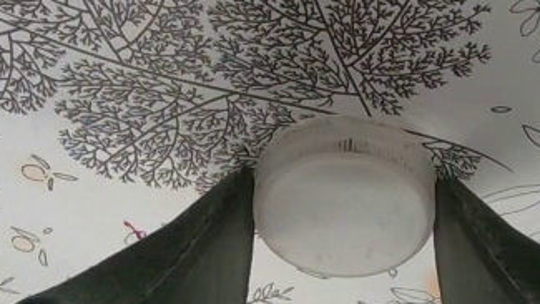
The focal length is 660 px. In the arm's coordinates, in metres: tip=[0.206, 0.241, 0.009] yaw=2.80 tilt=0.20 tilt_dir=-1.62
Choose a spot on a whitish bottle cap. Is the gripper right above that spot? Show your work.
Whitish bottle cap: pixel (344, 203)
Going straight down, the gripper lands at: (342, 187)
Error right in the image ≈ 0.001 m
Error up in the image ≈ 0.007 m, after correcting for the viewing angle (in raw pixels, the point is below the landing spot)
Image right, in the arm's axes = (cos(yaw), sin(yaw)) = (cos(2.80), sin(2.80)) = (-0.942, 0.335)
Image up, in the arm's axes = (-sin(yaw), cos(yaw)) = (-0.335, -0.942)
Move = error right * image right + error up * image up = 0.001 * (-0.942, 0.335) + 0.007 * (-0.335, -0.942) = (-0.003, -0.006) m
Target = tip + move = (0.206, 0.241) + (-0.003, -0.006) = (0.203, 0.235) m
Distance to move = sqrt((-0.003)^2 + (-0.006)^2) = 0.007 m
Lined up (within 0.02 m)? 0.007 < 0.02, so yes
